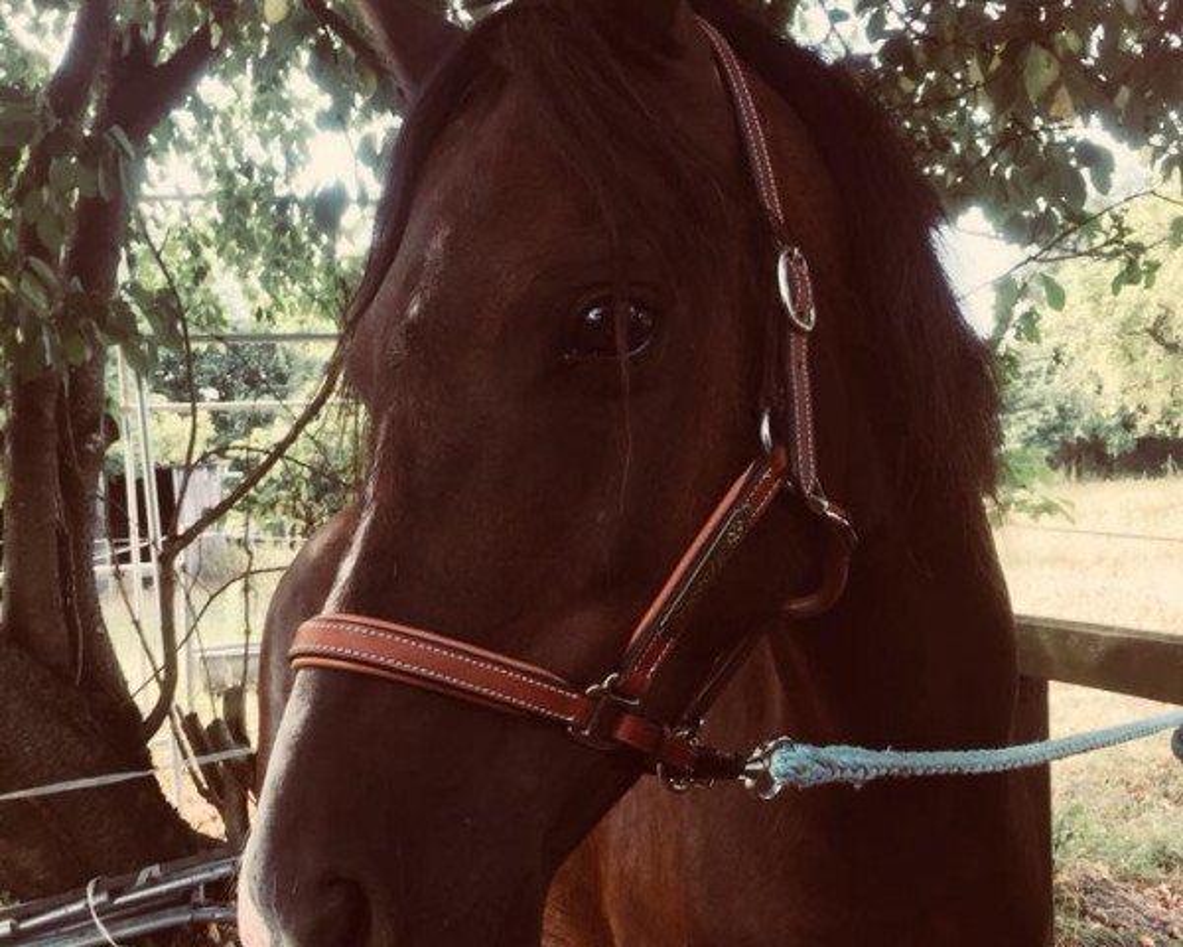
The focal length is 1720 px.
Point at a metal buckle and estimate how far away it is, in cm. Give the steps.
Position in the image: (791, 289)
Endpoints: (787, 247), (805, 332)
Span in pixels = sqrt((805 - 787)**2 + (332 - 247)**2) = 87 px
Actual span ~ 5.5 cm
Distance from the camera = focal length * actual span / span in pixels = 1720 * 5.5 / 87 = 108.7 cm
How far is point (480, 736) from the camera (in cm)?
100.9
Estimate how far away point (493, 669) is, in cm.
99.8
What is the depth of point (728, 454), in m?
1.077
